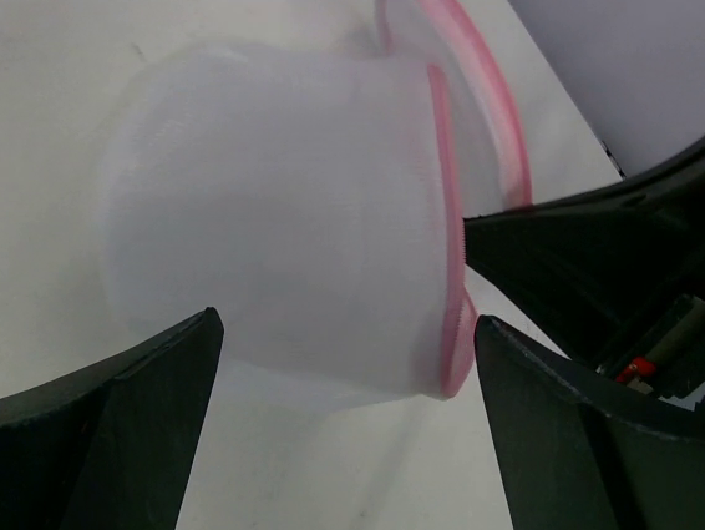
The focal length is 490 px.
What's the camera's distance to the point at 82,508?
79 millimeters
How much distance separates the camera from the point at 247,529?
252 millimeters
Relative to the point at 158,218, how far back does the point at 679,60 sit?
181 millimeters
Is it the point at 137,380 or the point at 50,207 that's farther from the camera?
The point at 50,207
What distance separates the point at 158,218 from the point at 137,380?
162 millimeters
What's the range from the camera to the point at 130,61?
246 millimeters
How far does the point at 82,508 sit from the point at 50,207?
181 millimeters
